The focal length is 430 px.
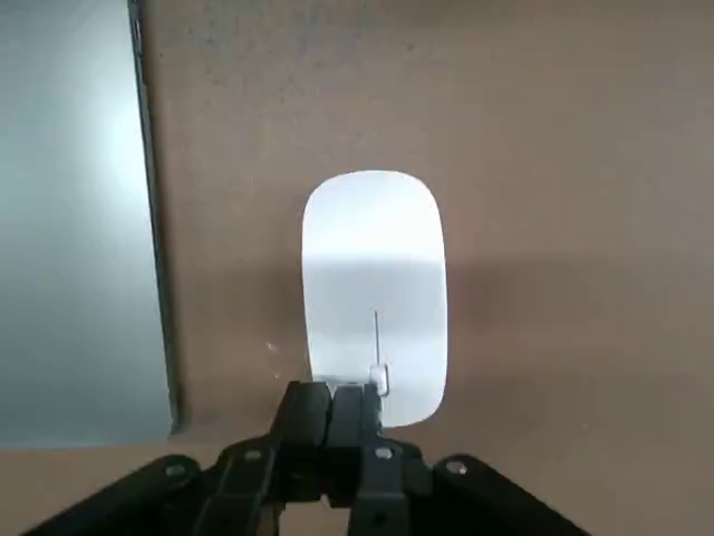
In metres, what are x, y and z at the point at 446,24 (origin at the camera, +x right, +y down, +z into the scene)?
(0.036, -0.104, 0.179)

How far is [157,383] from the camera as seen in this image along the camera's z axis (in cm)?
19.2

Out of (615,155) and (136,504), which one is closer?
(136,504)

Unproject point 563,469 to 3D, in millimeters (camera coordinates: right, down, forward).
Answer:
(96, 93, 202)

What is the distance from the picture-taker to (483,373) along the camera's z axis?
0.196 m

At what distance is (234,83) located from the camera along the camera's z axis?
0.598 ft

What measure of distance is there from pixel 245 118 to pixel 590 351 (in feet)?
0.604

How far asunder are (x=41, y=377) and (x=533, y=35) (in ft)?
0.857

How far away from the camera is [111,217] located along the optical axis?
0.600 feet

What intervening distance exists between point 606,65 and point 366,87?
0.332 ft

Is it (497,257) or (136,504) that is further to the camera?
(497,257)

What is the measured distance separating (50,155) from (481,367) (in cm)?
20.7

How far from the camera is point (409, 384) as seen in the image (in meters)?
0.185

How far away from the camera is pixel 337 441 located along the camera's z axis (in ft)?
0.355

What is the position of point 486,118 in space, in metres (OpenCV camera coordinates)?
(0.054, -0.065, 0.183)

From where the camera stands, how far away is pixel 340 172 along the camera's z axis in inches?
7.32

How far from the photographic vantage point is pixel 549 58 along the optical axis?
0.590 ft

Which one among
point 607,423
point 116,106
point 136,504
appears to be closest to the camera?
point 136,504

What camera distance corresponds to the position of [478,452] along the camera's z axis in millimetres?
201

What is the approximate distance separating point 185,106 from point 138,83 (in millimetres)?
20

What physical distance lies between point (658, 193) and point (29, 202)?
271 mm

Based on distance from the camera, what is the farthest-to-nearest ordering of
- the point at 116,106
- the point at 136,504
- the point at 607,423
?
the point at 607,423
the point at 116,106
the point at 136,504

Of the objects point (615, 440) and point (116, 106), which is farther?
point (615, 440)
